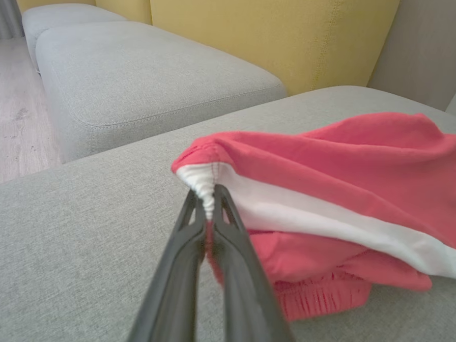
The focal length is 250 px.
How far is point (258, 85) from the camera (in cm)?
62.9
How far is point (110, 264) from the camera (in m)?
0.18
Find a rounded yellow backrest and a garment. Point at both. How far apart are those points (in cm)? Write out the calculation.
Rounded yellow backrest: pixel (303, 26), depth ≈ 63.6 cm
Garment: pixel (355, 195), depth ≈ 13.6 cm
Gap across the image ≈ 42.8 cm
Depth gap = 63.6 - 13.6 = 50.0 cm
Straight-line distance = √(gap across the image² + depth gap²) = √(42.8² + 50.0²) = 65.8 cm
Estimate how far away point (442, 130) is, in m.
0.39
